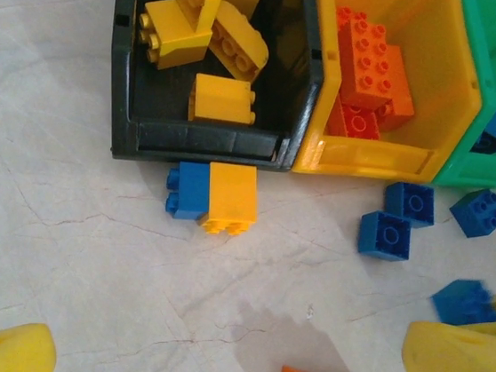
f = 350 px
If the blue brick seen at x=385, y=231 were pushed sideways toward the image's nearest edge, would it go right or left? right
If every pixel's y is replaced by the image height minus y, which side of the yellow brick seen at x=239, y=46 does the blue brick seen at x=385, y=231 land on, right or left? right
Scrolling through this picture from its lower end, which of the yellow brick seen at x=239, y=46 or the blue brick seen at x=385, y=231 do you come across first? the blue brick
